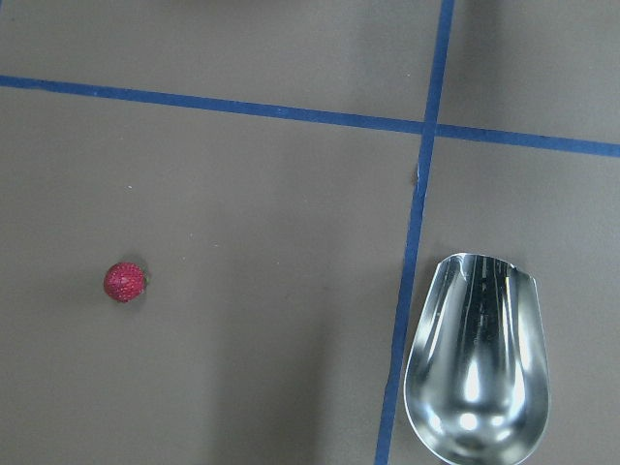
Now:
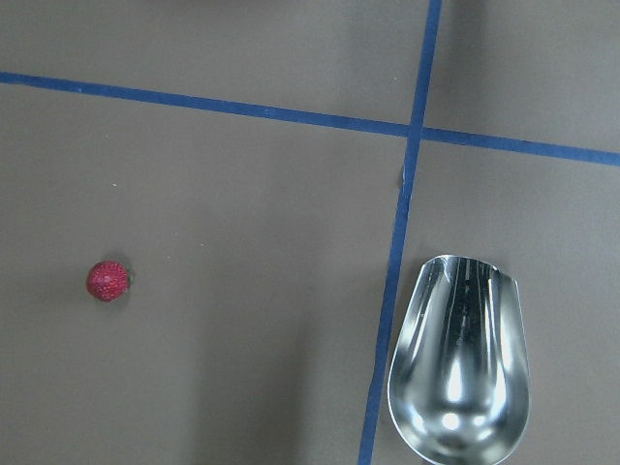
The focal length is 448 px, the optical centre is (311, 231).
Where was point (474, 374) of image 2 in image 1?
[492, 373]
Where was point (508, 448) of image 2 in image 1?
[527, 448]
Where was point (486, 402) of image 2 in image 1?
[505, 402]
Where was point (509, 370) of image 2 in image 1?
[527, 370]
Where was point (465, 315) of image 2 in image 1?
[482, 314]
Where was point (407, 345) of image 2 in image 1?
[423, 344]
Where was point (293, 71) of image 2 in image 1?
[305, 70]
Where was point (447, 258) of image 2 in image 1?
[463, 256]
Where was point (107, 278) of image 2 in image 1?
[123, 279]
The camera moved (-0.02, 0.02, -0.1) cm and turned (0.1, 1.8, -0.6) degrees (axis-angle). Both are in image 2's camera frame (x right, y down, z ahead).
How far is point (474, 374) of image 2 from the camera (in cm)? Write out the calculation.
Same point in image 1: (492, 373)
Lens distortion: small
With the camera's turn undone = (492, 373) rotated by (-0.1, -1.8, 0.6) degrees = (474, 374)
Disparity in x = 474 − 474 = 0 px, too small to triangulate
Depth ≈ 32.8 cm
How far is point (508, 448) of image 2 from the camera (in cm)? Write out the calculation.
Same point in image 1: (527, 448)
Lens distortion: small
With the camera's turn undone = (527, 448) rotated by (-0.1, -1.8, 0.6) degrees = (508, 448)
Disparity in x = 508 − 508 = 0 px, too small to triangulate
Depth ≈ 31.6 cm
